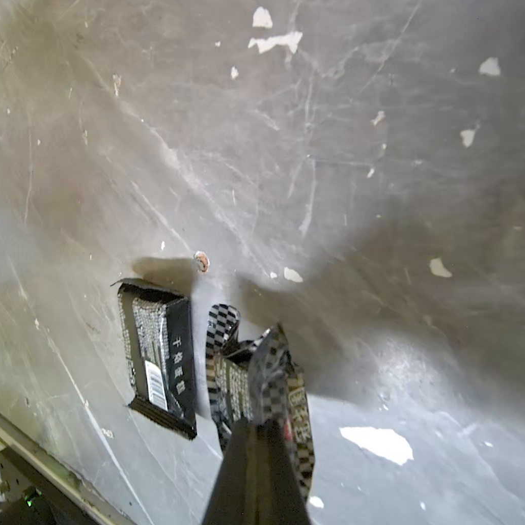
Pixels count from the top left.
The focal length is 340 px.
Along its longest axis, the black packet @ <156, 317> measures 0.075 meters.
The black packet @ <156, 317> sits 0.169 meters from the camera.
